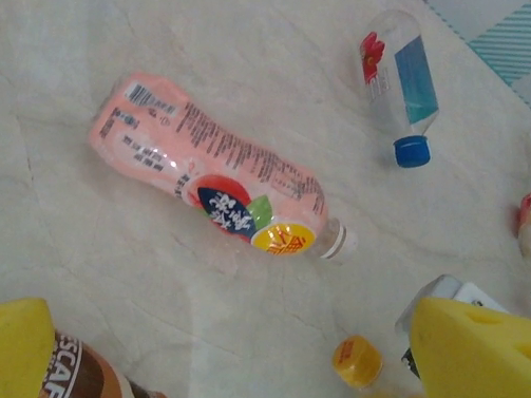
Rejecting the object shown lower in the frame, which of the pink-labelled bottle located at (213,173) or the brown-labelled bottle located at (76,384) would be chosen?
The pink-labelled bottle.
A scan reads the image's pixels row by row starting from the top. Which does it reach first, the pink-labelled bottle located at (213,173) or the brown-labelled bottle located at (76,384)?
The pink-labelled bottle.
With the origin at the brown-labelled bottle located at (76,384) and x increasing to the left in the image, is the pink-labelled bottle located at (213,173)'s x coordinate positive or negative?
Negative.
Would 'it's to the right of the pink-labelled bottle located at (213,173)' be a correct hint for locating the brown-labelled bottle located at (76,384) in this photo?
No.
